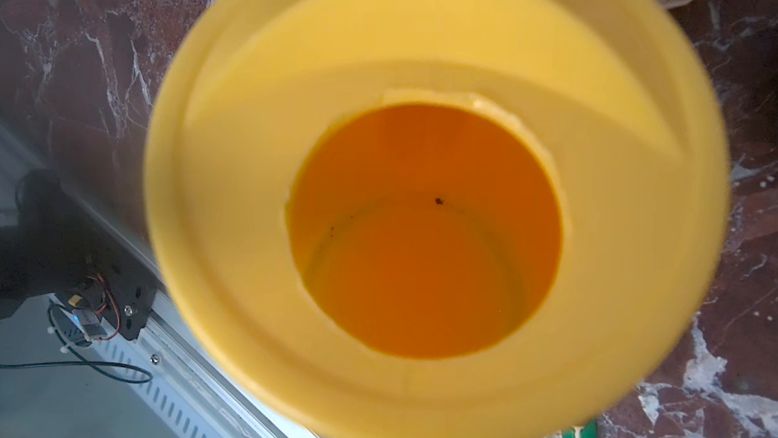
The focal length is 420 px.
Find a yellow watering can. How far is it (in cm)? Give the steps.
Position in the image: (410, 53)
Edges: (190, 32), (607, 407)
Size in pixels = √((607 - 190)² + (407 - 32)²) = 561 px
True size ≈ 8.6 cm
Distance from the camera = focal length × true size / size in pixels = 420 × 8.6 / 561 = 6.4 cm
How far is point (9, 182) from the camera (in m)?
0.474
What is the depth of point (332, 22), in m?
0.070
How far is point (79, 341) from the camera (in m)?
0.456
